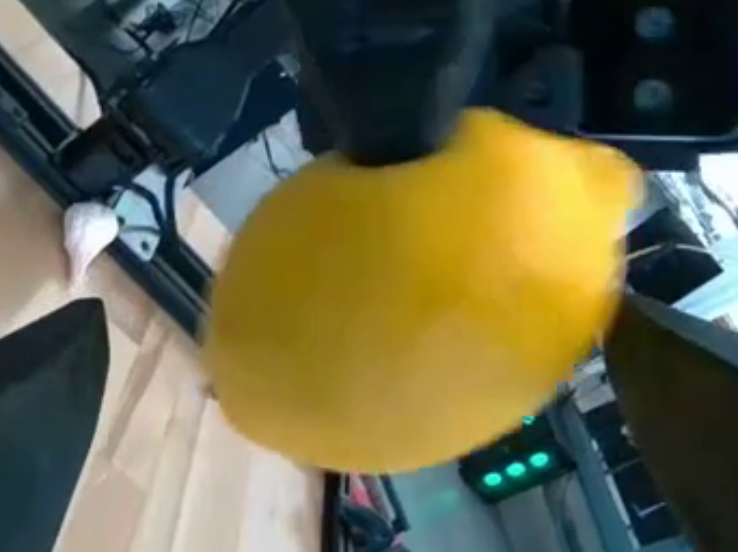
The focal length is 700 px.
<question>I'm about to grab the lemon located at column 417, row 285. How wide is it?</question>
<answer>0.055 m</answer>
